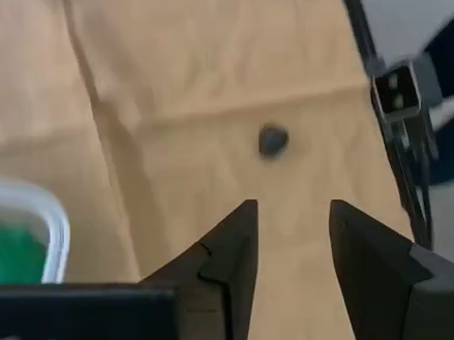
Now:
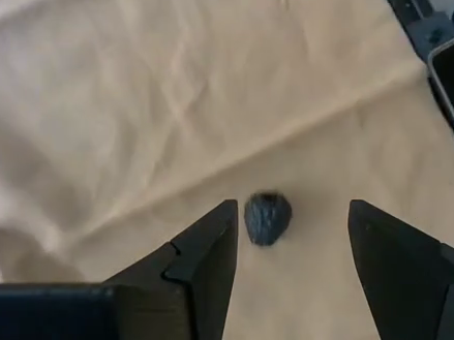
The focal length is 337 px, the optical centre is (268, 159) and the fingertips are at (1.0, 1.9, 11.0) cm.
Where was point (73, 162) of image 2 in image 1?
[154, 74]
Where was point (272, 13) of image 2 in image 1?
[292, 24]
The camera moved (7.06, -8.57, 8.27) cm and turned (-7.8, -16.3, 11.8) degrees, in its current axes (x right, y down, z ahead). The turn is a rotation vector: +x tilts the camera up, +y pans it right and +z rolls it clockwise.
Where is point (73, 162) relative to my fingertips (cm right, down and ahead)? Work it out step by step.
Same point in image 1: (154, 74)
Lens distortion: small
With the camera's turn undone = (154, 74) rotated by (7.8, 16.3, -11.8) degrees = (232, 45)
Disparity in x = 232 - 73 = 159 px
Pixels from centre = 232 - 268 = -36 px
Depth = (focal length × move right - pixels from centre × move ahead) / disparity = (337 × 7.06 - (-36) × 8.27) / 159 = (2379.22 - (-297.72)) / 159 = 2676.94 / 159 = 16.8 cm
Right of the camera = (x - centre x) × depth / focal length = (73 - 268) × 16.8 / 337 = -9.7 cm
Down from the camera = (y - centre y) × depth / focal length = (162 - 159) × 16.8 / 337 = 0.1 cm
From the fingertips = (right, down, depth) - fingertips = (-9.7, 0.1, 16.8) - (1.0, 1.9, 11.0) = (-10.7, -1.8, 5.8) cm
Between the fingers? no
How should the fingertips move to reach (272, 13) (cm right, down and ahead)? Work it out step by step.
Same point in image 1: (292, 24)
Lens distortion: small
With the camera's turn undone = (292, 24) rotated by (7.8, 16.3, -11.8) degrees = (360, -55)
Disparity in x = 360 - 272 = 88 px
Pixels from centre = 360 - 268 = 92 px
Depth = (focal length × move right - pixels from centre × move ahead) / disparity = (337 × 7.06 - 92 × 8.27) / 88 = (2379.22 - 760.84) / 88 = 1618.38 / 88 = 18.4 cm
Right of the camera = (x - centre x) × depth / focal length = (272 - 268) × 18.4 / 337 = 0.2 cm
Down from the camera = (y - centre y) × depth / focal length = (13 - 159) × 18.4 / 337 = -8.0 cm
From the fingertips = (right, down, depth) - fingertips = (0.2, -8.0, 18.4) - (1.0, 1.9, 11.0) = (-0.8, -9.9, 7.4) cm
Between the fingers? no
